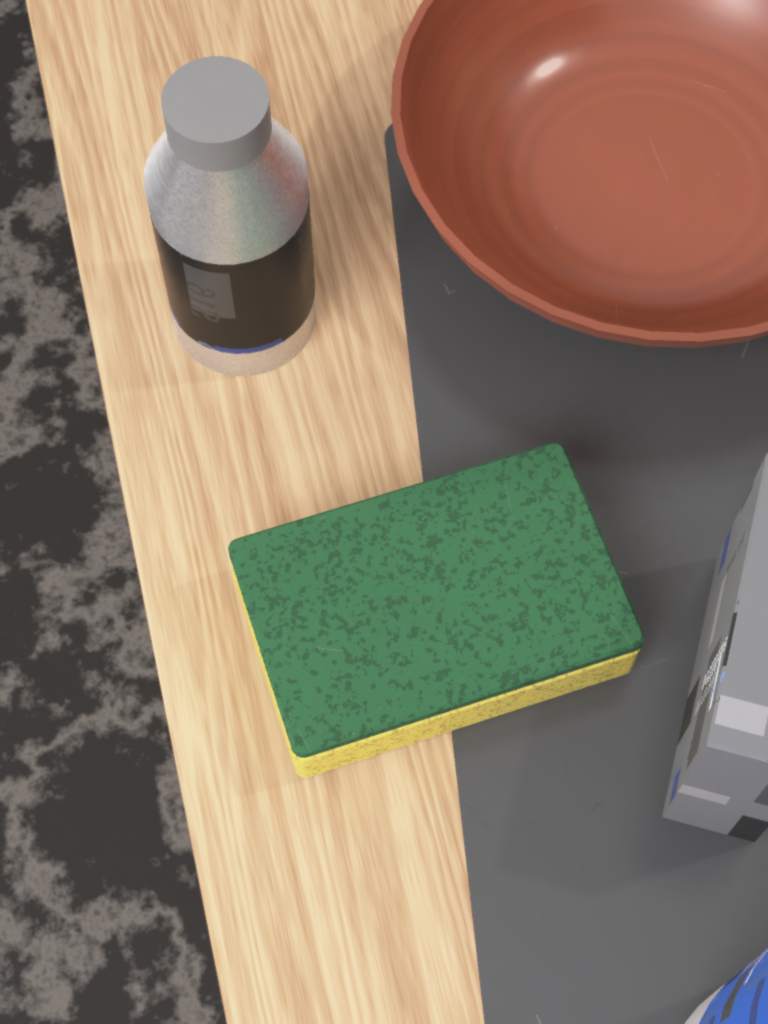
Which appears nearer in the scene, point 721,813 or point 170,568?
point 721,813

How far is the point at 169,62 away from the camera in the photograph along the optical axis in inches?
23.90

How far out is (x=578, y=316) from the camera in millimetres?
510

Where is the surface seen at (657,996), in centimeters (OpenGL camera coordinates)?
(7.7, -13.7, -47.0)

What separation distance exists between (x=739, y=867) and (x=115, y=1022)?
0.971m

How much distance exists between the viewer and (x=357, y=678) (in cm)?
48.0

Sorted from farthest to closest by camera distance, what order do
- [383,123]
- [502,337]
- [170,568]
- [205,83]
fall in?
1. [383,123]
2. [502,337]
3. [170,568]
4. [205,83]

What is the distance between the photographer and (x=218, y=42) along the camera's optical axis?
0.611 meters

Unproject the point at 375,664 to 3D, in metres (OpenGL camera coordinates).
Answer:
(-0.002, -0.044, -0.481)

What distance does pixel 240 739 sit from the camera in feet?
1.644

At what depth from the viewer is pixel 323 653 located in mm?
483

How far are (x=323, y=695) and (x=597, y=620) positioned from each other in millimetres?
83

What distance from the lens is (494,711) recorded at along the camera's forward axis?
0.496 metres

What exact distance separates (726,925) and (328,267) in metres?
0.252

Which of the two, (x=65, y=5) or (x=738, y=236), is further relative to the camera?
(x=65, y=5)

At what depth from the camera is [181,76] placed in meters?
0.463

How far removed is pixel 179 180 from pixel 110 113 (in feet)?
0.459
